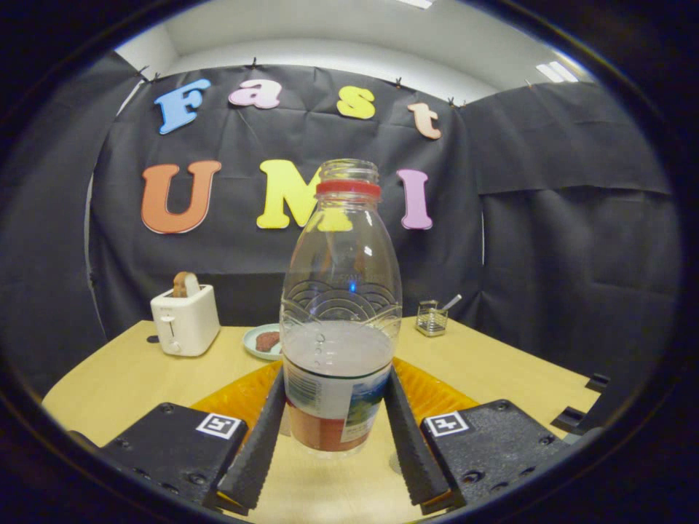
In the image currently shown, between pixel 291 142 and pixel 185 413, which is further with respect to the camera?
pixel 291 142

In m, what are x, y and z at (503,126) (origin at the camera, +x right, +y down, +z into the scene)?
(0.883, -0.876, 0.906)

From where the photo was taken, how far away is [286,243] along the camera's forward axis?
31.78 inches

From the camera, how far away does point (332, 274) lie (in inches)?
3.84

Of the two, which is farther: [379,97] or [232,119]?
[379,97]

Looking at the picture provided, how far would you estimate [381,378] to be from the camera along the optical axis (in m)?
0.105

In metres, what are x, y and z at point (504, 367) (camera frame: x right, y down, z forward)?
(0.415, 0.308, 0.466)

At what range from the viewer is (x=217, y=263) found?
0.711 metres

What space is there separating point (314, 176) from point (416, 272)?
2.065ft

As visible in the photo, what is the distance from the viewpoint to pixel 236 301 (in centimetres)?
73.5

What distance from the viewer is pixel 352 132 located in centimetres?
92.4

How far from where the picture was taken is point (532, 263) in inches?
35.25

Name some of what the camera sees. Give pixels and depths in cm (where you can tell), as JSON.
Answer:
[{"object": "wooden table", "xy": [122, 378]}, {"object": "small glass holder", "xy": [432, 319]}, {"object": "small plate", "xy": [252, 343], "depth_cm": 57.3}, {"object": "white toaster", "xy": [186, 320], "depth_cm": 43.4}, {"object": "clear plastic bottle", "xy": [341, 306]}]

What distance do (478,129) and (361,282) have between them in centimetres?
154.7

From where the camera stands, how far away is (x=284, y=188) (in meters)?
0.808

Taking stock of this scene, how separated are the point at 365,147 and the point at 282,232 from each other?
57.5 cm

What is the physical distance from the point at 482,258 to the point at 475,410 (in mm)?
1269

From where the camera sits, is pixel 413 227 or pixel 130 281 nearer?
pixel 130 281
